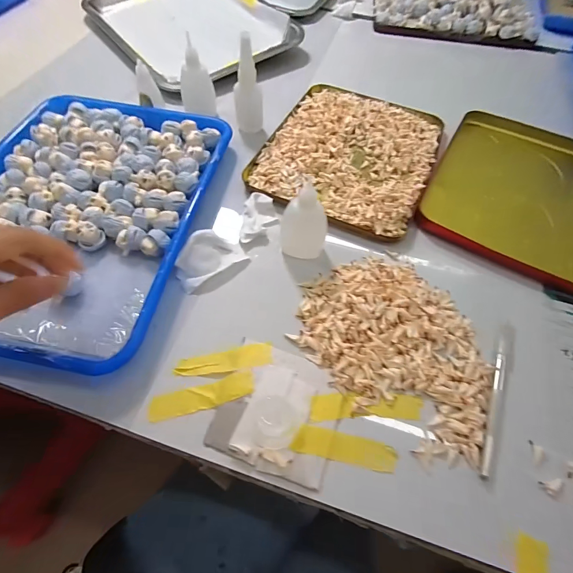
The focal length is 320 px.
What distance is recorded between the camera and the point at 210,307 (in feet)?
1.027

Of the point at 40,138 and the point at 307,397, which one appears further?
the point at 40,138

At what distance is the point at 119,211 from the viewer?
328mm

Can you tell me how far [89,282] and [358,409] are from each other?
26.9 centimetres

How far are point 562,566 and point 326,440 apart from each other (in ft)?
0.572

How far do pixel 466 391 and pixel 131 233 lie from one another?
33.1 cm

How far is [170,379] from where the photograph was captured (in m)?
0.270

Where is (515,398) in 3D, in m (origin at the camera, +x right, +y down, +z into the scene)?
(0.194, 0.095, 0.273)

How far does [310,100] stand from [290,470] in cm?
45.2

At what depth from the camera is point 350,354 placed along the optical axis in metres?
0.278

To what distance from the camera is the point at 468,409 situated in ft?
0.860

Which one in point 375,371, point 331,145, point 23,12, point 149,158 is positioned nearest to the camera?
point 375,371

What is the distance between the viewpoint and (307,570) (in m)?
0.330

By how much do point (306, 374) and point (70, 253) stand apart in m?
0.203

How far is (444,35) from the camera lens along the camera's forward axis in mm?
596

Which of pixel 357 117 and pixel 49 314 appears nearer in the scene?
pixel 49 314

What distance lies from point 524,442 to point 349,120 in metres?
0.410

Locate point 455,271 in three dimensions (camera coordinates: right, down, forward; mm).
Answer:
(178, -16, 340)

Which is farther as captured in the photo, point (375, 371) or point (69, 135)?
point (69, 135)

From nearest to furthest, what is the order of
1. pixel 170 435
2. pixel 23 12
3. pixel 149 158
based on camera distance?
pixel 170 435 → pixel 149 158 → pixel 23 12

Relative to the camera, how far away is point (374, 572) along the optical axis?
0.377 metres

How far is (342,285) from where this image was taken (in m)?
0.306

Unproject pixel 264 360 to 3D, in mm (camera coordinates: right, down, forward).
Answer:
(-19, 64, 277)
